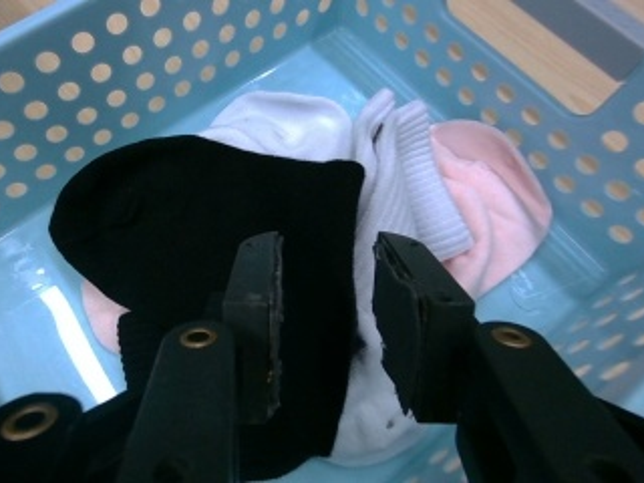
Range to the pink sock at (496, 202) in centimetres? Leave out the unit.
19.8
How far is it from the pink sock at (496, 202) over to the black sock at (206, 232) in centimetres? Leave out the unit.
12.7
ok so the point at (415, 443) and the point at (484, 180), which one is further away from the camera in this shot
point at (484, 180)
Measure the point at (77, 258) to the point at (586, 329), straight line. Use centimetres. Leave out the unit.
20.3
What's the z-distance of the black sock at (206, 232) from the camera in centimetres? Leave out the unit.
18.3
